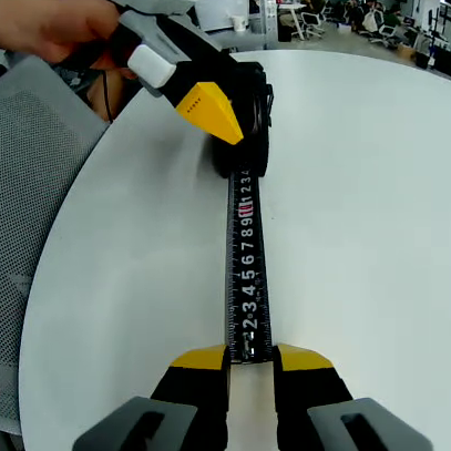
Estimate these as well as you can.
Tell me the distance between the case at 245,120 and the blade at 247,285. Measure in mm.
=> Looks like 113 millimetres.
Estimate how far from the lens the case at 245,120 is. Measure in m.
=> About 0.15 metres from the camera.
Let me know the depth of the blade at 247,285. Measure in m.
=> I'd estimate 0.13 metres.
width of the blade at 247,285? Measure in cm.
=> Something like 2 centimetres.
